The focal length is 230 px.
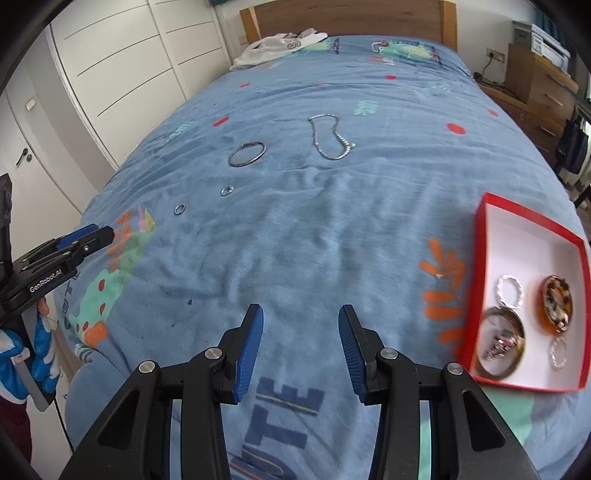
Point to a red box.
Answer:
(491, 236)

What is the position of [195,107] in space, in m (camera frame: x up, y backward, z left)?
(0.540, -0.661, 0.393)

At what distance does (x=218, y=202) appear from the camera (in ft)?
1.033

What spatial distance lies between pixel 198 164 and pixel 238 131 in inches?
4.50

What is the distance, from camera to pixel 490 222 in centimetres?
21.1

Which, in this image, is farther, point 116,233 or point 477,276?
point 116,233

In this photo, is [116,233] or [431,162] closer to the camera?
[431,162]

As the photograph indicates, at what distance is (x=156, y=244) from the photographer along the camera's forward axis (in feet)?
0.982

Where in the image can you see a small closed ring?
(179,208)

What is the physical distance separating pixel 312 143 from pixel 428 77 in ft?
2.256

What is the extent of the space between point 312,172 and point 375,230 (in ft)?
0.421

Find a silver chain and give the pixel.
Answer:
[330, 136]

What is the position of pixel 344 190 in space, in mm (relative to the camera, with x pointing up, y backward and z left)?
(76, -272, -54)

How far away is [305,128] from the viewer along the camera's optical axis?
1.243 feet

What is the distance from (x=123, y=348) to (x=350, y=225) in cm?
33.0

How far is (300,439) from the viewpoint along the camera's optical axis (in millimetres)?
148

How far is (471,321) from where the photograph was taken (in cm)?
15.6

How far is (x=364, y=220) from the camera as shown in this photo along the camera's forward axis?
24.4 centimetres

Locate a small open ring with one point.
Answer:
(226, 190)

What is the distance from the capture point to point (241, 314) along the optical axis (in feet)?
0.715

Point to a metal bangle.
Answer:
[247,154]
